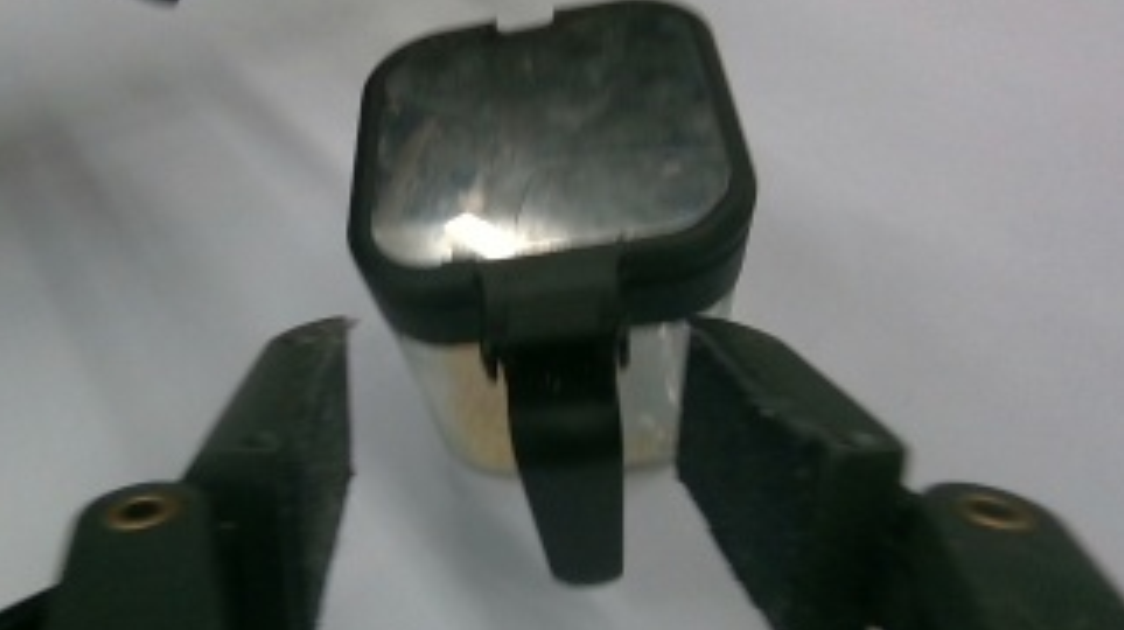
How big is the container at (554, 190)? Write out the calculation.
True span ≈ 10.7 cm
Edge pixels: (518, 33), (618, 573)
Apparent span = √((618 − 518)² + (573 − 33)²) = 549 px
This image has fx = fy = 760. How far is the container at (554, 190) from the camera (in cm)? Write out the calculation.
Depth = focal length × true span / apparent span = 760 × 10.7 / 549 = 14.8 cm
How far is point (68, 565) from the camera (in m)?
0.06
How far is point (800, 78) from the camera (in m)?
0.26
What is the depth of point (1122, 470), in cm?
17.2
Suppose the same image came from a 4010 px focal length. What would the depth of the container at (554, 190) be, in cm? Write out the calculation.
Depth = focal length × true span / apparent span = 4010 × 10.7 / 549 = 78.2 cm
